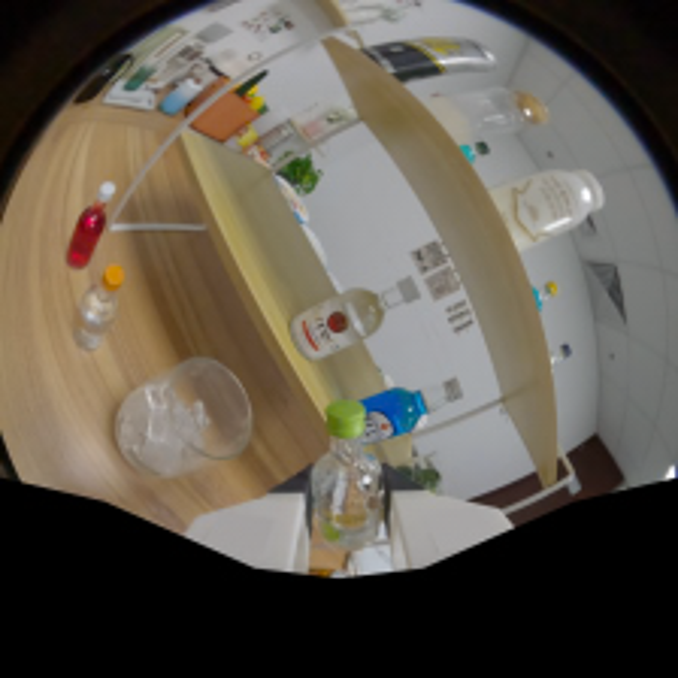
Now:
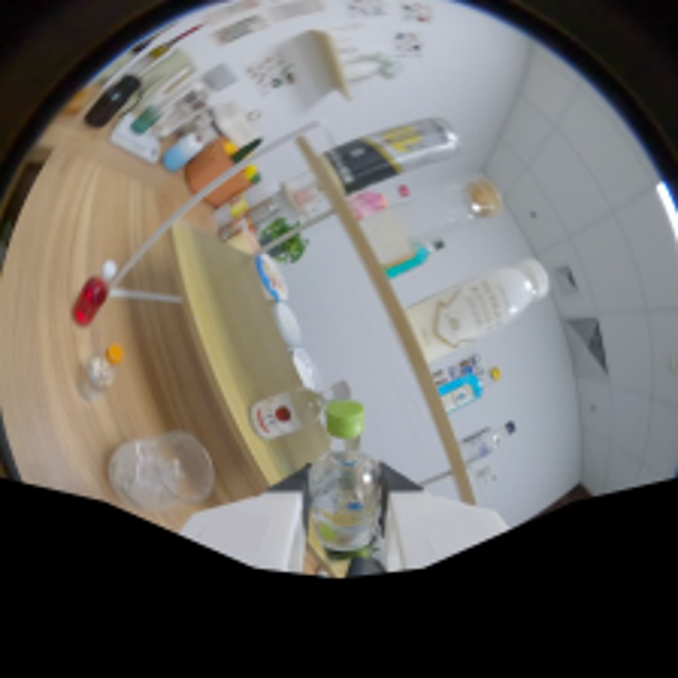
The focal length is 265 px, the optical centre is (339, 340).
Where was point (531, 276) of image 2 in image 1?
[589, 185]
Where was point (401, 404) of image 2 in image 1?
[425, 334]
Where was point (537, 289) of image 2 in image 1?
[595, 200]
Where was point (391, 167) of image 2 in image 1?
[436, 67]
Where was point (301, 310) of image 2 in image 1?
[317, 242]
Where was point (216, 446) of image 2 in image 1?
[245, 383]
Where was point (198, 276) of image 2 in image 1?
[215, 179]
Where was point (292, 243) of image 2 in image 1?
[304, 175]
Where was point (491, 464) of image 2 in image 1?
hidden
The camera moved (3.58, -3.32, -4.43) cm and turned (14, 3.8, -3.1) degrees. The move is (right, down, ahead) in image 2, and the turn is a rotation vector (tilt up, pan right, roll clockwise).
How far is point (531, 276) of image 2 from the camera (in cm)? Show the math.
Same point in image 1: (589, 185)
Lens distortion: too large to triangulate
Depth: about 18.8 cm
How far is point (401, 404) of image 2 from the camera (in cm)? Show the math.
Same point in image 1: (425, 334)
Lens distortion: small
Corrected for the turn = (425, 334) rotated by (-14, -3.8, 3.1) degrees = (406, 403)
Disparity in x = 406 - 401 = 5 px, too small to triangulate
Depth: about 199.4 cm
